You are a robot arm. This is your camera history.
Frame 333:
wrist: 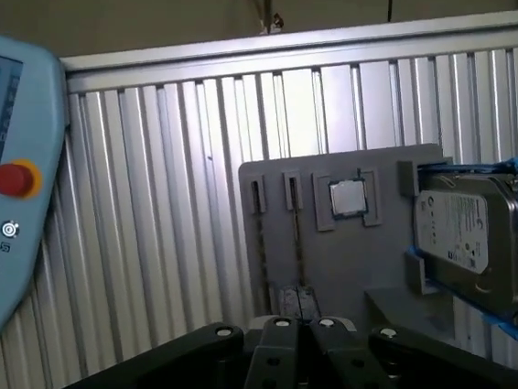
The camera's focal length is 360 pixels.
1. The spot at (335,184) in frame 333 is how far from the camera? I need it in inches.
13.8 inches.
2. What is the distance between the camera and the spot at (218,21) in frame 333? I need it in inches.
43.7 inches.
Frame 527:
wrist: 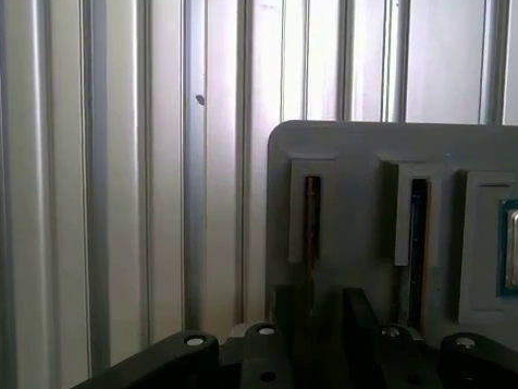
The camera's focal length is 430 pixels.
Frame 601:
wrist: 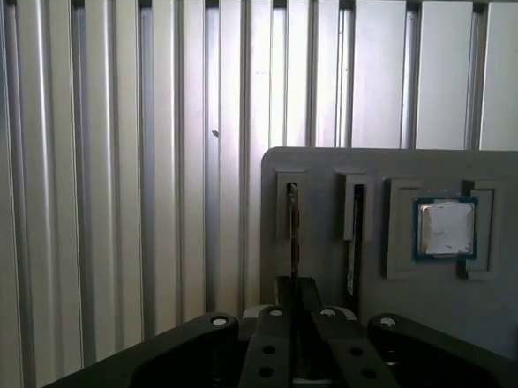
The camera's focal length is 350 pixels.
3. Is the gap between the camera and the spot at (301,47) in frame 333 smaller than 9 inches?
No.
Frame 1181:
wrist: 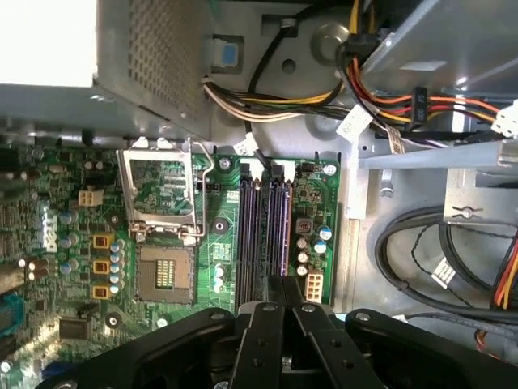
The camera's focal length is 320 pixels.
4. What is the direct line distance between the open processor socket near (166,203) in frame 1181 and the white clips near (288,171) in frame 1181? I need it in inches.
3.5 inches.
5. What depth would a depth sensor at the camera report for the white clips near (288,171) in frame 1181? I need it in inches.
8.0 inches.
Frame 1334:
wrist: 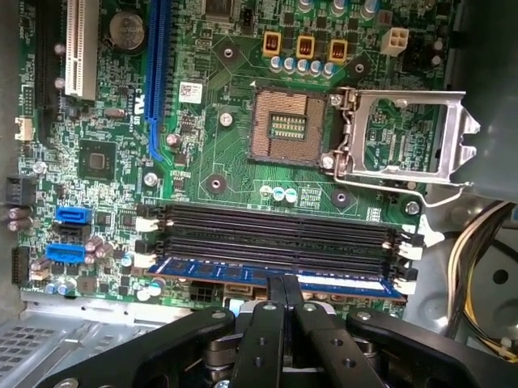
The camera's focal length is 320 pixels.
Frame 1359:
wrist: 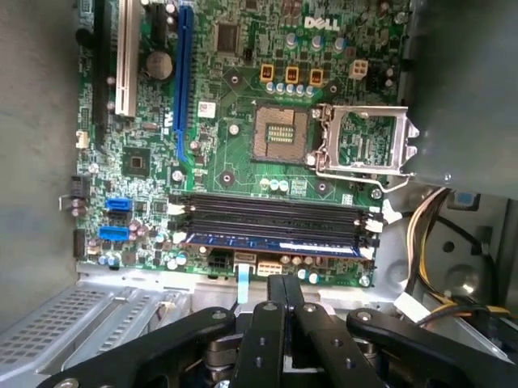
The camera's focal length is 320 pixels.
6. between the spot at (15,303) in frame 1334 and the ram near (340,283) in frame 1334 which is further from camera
The spot at (15,303) in frame 1334.
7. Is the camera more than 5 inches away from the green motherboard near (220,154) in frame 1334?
Yes.
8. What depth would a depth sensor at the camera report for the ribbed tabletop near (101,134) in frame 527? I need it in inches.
6.9 inches.
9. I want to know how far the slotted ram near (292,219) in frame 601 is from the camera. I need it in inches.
7.5 inches.
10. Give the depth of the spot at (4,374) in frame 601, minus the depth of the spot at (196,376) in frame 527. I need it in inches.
4.9 inches.
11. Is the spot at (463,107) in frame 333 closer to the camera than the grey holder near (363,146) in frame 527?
No.
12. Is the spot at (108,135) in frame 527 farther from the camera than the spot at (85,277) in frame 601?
No.
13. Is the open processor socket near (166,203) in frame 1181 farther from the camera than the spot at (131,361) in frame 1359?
Yes.
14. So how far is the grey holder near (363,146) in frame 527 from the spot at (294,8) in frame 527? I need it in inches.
2.4 inches.
